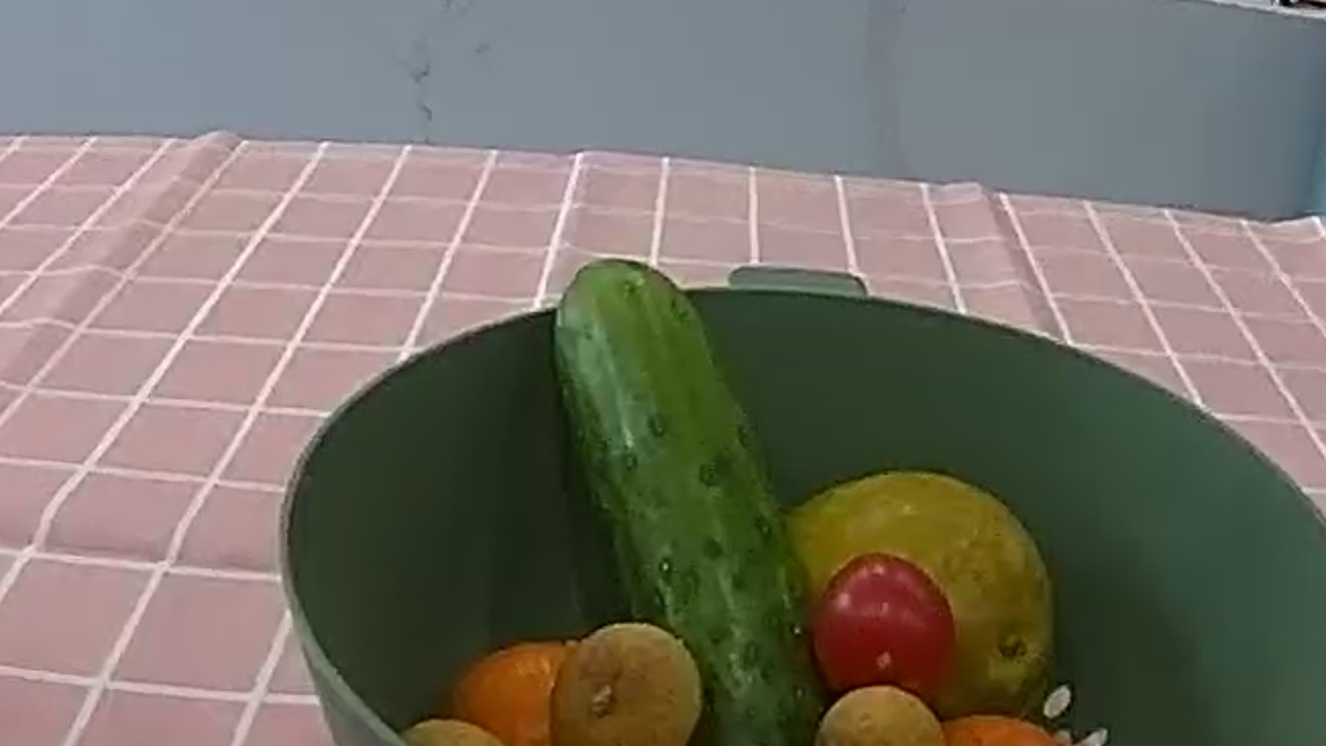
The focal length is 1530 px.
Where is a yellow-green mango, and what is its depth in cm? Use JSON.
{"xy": [952, 561], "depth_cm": 29.1}
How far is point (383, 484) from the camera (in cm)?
29.4
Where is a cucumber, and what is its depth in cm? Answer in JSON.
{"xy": [687, 530], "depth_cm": 28.1}
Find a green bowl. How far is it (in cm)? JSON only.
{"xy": [1257, 653], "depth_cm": 27.6}
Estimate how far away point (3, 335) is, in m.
0.487
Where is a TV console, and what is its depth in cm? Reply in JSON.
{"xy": [341, 1], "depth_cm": 170.4}
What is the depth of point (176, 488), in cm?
40.7
